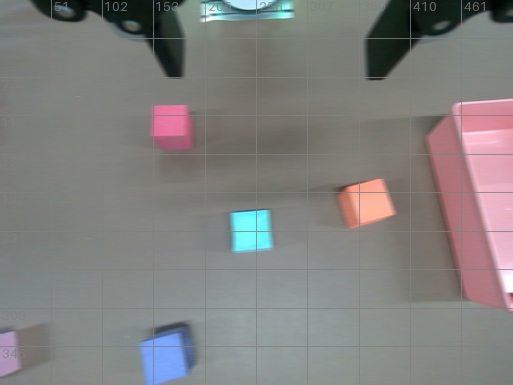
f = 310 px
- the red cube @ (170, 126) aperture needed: 0.071 meters.
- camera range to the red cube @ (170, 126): 0.532 meters.
